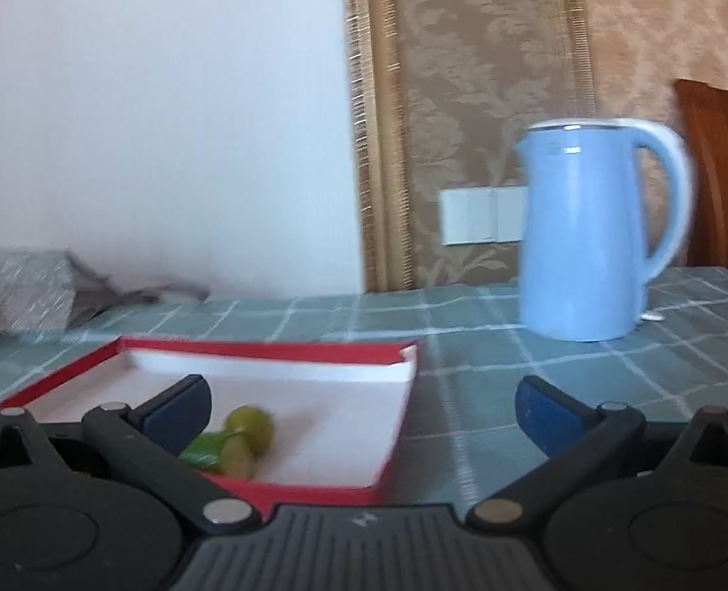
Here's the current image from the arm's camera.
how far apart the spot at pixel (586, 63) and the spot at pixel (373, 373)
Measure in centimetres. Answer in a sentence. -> Measured in 3D, the distance from the spot at pixel (586, 63) to the spot at pixel (373, 373) is 65.4 cm.
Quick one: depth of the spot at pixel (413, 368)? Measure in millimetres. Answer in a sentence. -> The depth of the spot at pixel (413, 368) is 381 mm.
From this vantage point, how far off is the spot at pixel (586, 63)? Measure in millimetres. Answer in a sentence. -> The spot at pixel (586, 63) has a depth from the camera of 659 mm.
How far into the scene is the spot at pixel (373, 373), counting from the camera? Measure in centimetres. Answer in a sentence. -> The depth of the spot at pixel (373, 373) is 39.0 cm.
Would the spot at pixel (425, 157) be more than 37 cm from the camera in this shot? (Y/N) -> Y
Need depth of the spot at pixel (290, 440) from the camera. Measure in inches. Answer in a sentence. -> In this image, the depth of the spot at pixel (290, 440) is roughly 12.3 in.
